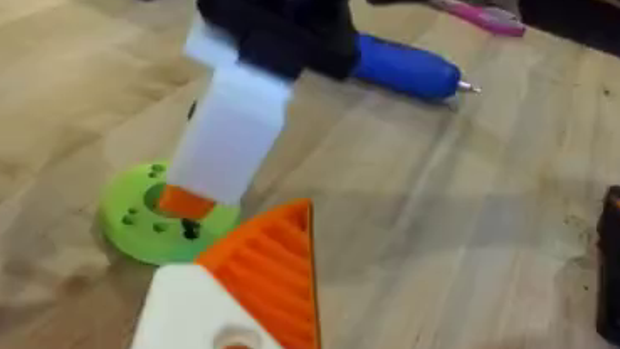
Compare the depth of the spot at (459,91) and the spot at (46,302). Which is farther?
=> The spot at (459,91), it's more distant.
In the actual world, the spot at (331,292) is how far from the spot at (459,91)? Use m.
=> Around 0.363 meters.
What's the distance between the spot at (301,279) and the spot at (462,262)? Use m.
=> My estimate is 0.334 meters.
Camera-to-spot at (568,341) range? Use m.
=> 0.394 meters.
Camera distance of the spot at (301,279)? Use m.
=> About 0.126 meters.
